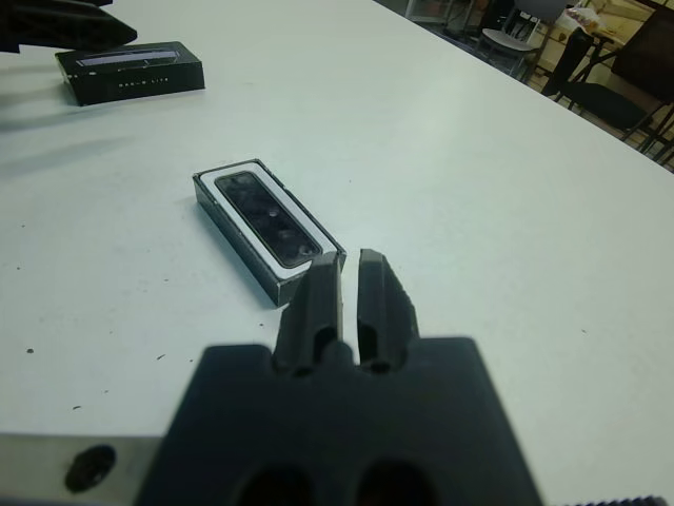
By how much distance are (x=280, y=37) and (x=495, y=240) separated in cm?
42.7

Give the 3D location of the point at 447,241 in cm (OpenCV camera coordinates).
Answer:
(7.8, -2.2, 24.5)

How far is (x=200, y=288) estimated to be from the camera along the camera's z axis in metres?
0.18

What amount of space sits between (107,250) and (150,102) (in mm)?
179

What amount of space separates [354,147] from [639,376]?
0.28 m

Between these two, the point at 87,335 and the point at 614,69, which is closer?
the point at 87,335

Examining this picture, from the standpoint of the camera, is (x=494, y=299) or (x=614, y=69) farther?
(x=614, y=69)

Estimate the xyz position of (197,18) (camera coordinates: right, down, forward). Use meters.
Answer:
(-0.215, -0.360, 0.440)

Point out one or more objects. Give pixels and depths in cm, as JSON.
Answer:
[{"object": "box", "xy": [269, 216], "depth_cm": 19.5}]

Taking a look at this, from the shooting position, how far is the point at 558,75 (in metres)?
2.07

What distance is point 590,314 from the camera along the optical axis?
226 mm

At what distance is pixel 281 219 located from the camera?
19.5 cm

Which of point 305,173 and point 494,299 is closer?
point 494,299

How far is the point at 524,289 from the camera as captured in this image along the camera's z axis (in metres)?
0.23

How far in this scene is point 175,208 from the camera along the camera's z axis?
0.21 metres

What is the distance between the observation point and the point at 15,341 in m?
0.14

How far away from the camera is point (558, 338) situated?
0.677 feet

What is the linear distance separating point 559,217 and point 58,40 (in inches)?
16.62
